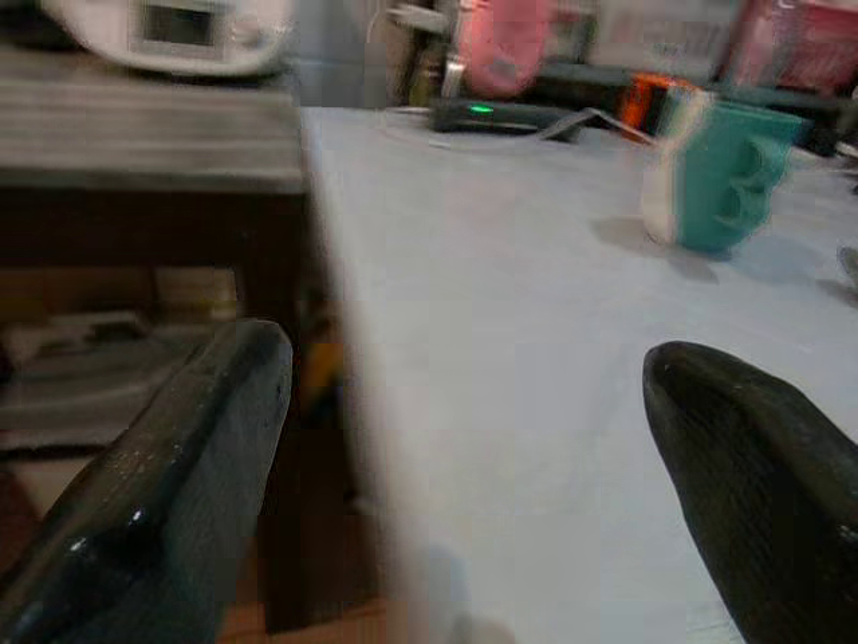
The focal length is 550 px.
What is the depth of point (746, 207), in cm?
34.6
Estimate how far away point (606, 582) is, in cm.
14.3
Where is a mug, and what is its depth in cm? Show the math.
Pixel: (716, 173)
Opposite edges: (657, 159), (771, 191)
Size in pixels = sqrt((771 - 657)**2 + (191 - 159)**2) = 118 px
Real size ~ 7.5 cm
Depth = focal length * real size / size in pixels = 550 * 7.5 / 118 = 35.0 cm
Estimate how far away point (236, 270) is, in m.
0.484
